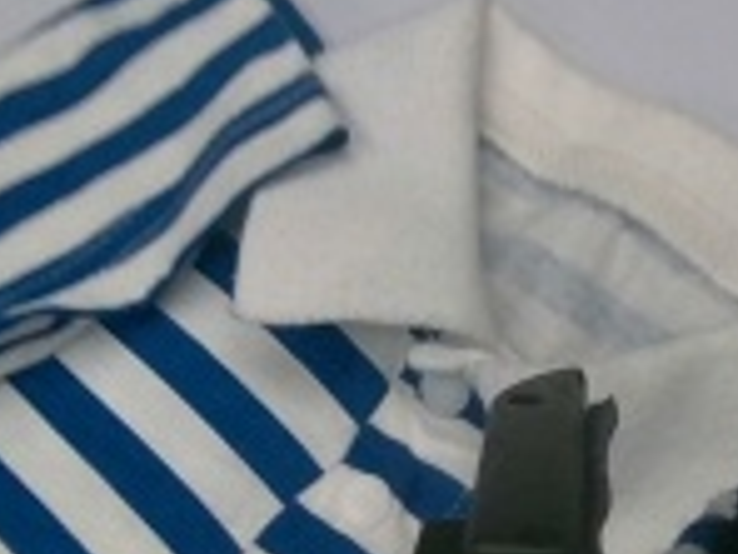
**Question:** how far is the surface at (341, 222) from the surface at (570, 401) in real life
(A) 2.0 inches (B) 4.0 inches
**Answer:** B

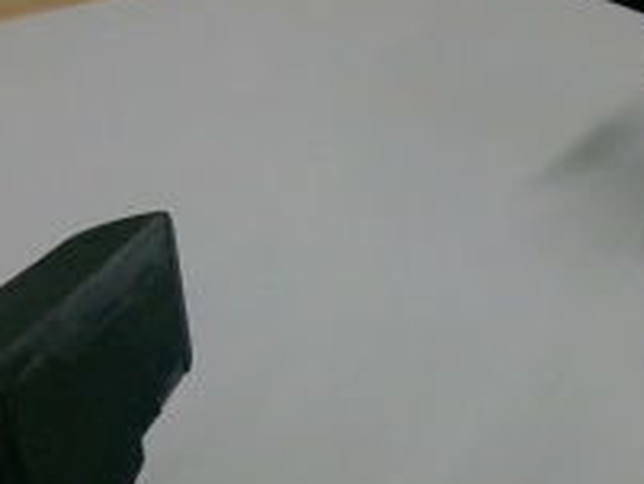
**Question:** how far is the surface at (555, 315) from the surface at (116, 33) in real life
(A) 11.1 inches (B) 7.4 inches
**Answer:** A

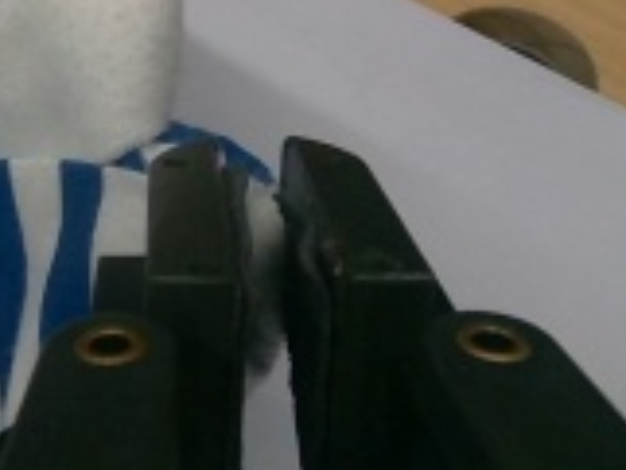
**Question:** how far is the surface at (382, 433) from the surface at (406, 137) in real life
(A) 2.0 inches (B) 5.9 inches (C) 3.4 inches
**Answer:** B

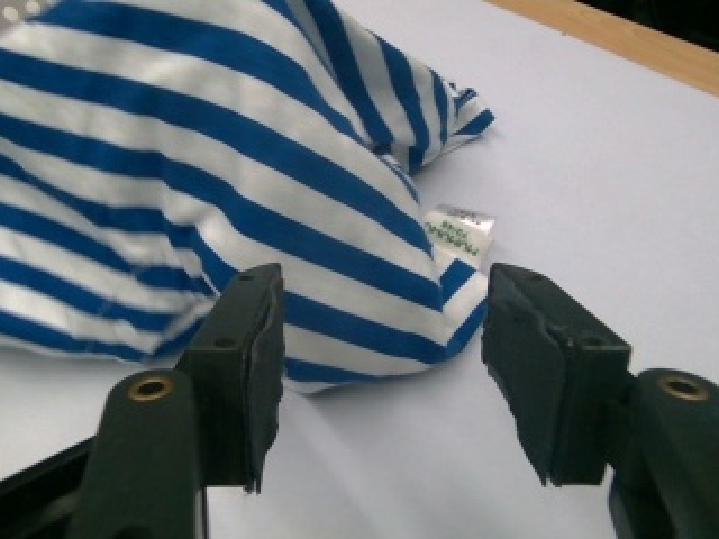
**Question:** how far is the surface at (196, 394) from the surface at (257, 55) in real life
(A) 2.4 inches (B) 4.9 inches (C) 1.2 inches
**Answer:** B

